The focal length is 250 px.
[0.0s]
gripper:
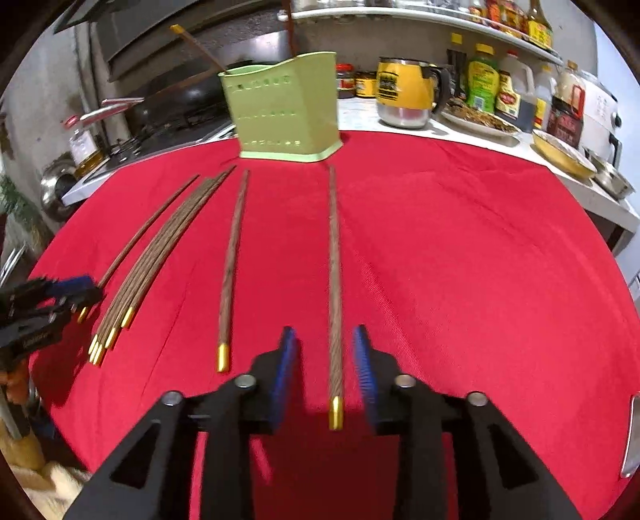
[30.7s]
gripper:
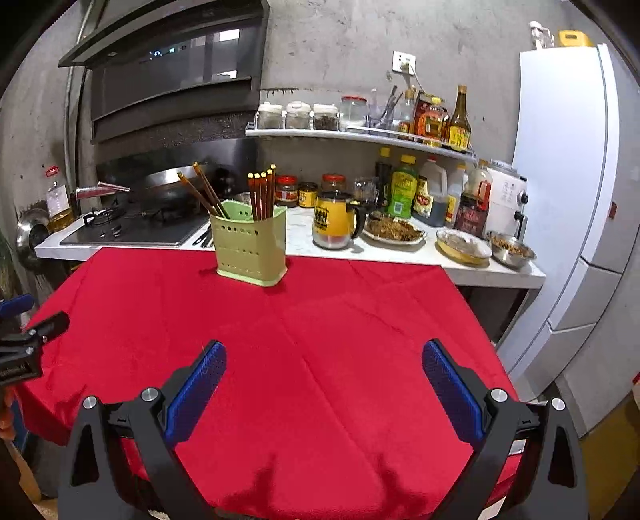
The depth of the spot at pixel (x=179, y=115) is 696 mm.
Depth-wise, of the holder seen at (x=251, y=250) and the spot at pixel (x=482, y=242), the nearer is the holder seen at (x=251, y=250).
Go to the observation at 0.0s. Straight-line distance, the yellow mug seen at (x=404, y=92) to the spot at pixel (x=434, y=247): 307 mm.
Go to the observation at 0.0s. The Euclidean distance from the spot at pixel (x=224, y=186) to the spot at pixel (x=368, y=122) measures 304 mm.
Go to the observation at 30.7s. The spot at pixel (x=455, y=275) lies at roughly 596 mm from the camera.
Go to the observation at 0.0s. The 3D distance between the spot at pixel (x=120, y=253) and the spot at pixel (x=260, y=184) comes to 184 mm.
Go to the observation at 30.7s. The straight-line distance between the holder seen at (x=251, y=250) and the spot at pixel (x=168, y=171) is 702 mm.
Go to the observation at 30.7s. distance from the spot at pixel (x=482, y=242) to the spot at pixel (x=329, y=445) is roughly 713 mm
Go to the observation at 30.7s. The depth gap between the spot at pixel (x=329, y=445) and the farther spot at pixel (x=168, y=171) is 560 mm.
